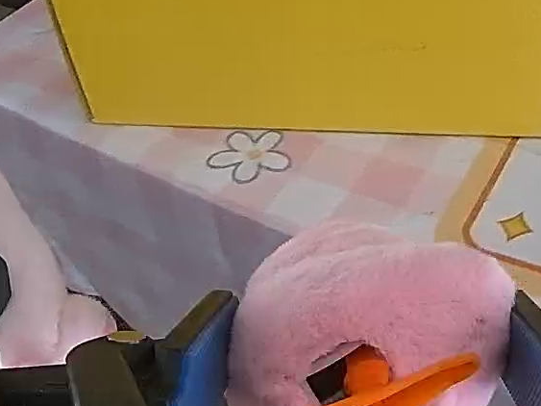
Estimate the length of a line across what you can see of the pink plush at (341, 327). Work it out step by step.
True span ≈ 4.7 cm
Edge pixels: (236, 316), (505, 345)
Span in pixels = √((505 - 236)² + (345 - 316)²) = 271 px
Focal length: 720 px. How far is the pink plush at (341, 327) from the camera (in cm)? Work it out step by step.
Distance from the camera = focal length × true span / span in pixels = 720 × 4.7 / 271 = 12.5 cm
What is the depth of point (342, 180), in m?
0.320
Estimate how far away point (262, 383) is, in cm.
11.8
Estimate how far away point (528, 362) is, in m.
0.109
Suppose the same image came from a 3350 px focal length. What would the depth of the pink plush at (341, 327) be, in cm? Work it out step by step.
Distance from the camera = focal length × true span / span in pixels = 3350 × 4.7 / 271 = 58.1 cm
